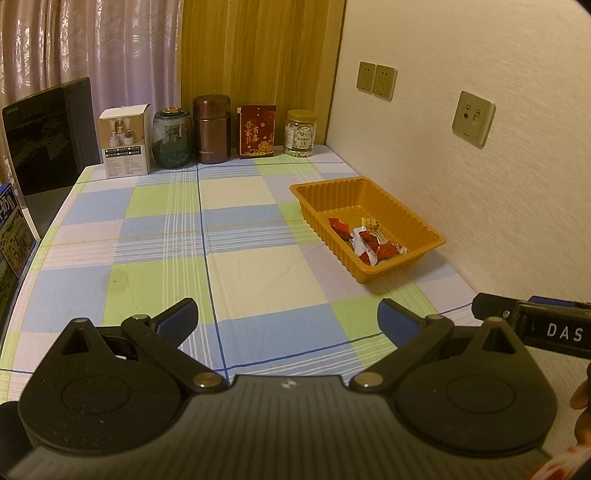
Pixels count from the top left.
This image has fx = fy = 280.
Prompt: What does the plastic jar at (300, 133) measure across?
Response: 9.8 centimetres.

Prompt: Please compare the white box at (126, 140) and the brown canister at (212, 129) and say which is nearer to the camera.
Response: The white box.

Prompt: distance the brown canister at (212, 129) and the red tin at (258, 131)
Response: 13.4 centimetres.

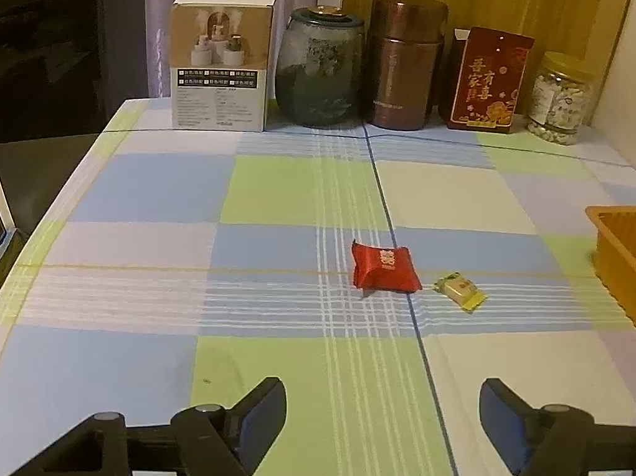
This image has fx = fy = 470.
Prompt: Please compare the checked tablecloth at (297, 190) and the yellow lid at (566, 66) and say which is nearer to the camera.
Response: The checked tablecloth.

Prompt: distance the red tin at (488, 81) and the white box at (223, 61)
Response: 38.0 centimetres.

